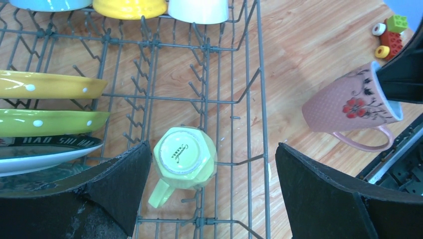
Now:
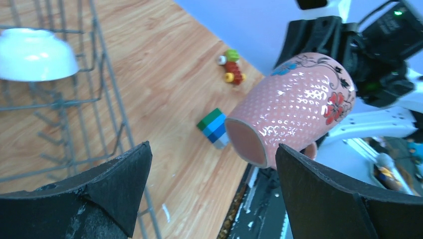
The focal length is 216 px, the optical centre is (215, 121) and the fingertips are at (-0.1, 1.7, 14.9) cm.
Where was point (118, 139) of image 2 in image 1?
[247, 89]
